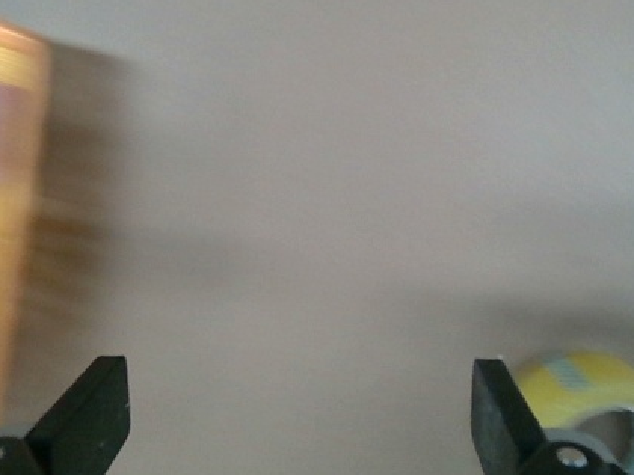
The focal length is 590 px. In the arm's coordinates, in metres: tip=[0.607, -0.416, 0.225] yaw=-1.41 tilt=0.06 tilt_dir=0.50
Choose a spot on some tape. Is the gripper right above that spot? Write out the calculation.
Tape: pixel (575, 388)
Where the gripper would land: (329, 256)
Error right in the image ≈ 0.143 m
Error up in the image ≈ -0.071 m
Image right, in the arm's axes = (cos(yaw), sin(yaw)) = (cos(-1.41), sin(-1.41)) = (0.160, -0.987)
Image up, in the arm's axes = (-sin(yaw), cos(yaw)) = (0.987, 0.160)
Move = error right × image right + error up × image up = 0.143 × (0.160, -0.987) + (-0.071) × (0.987, 0.160) = (-0.047, -0.153) m
Target = tip + move = (0.607, -0.416) + (-0.047, -0.153) = (0.560, -0.569) m
Distance to move = √((-0.047)² + (-0.153)²) = 0.160 m
Lined up (within 0.02 m)? 0.160 ≥ 0.02, so no
